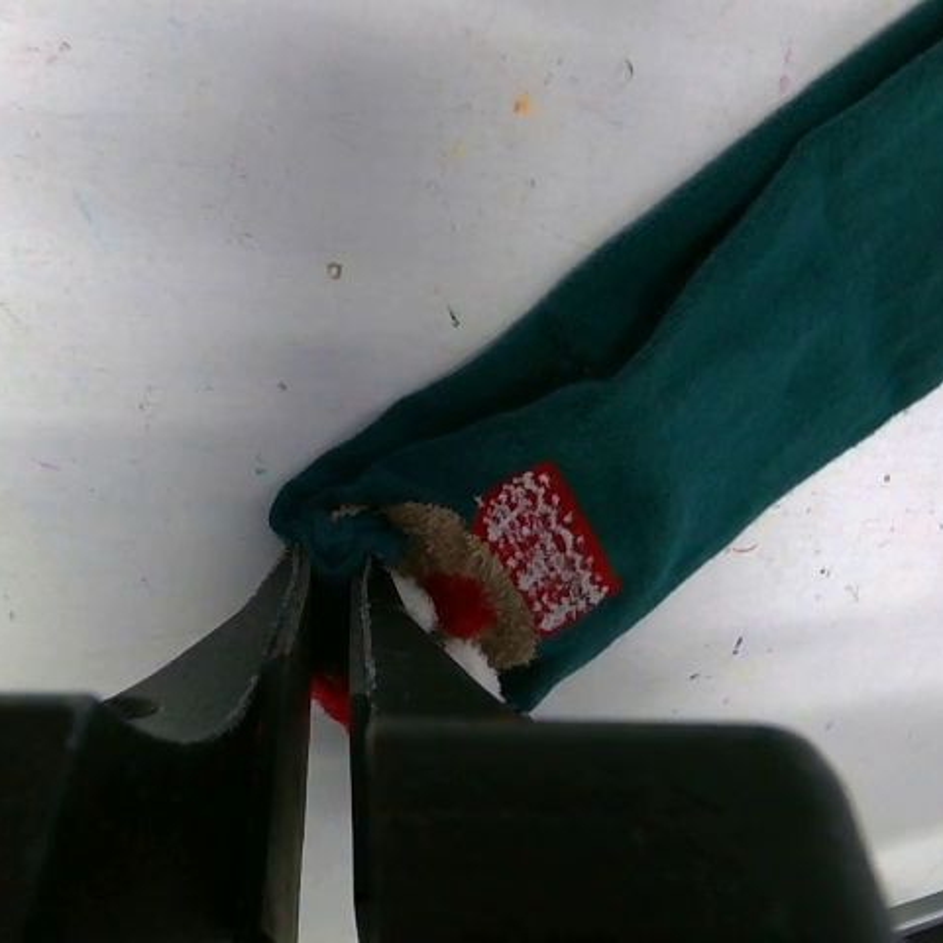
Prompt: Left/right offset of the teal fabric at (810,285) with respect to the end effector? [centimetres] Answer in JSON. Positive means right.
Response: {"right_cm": 10.1}

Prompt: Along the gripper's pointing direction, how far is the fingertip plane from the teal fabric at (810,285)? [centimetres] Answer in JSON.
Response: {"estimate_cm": 5.6}

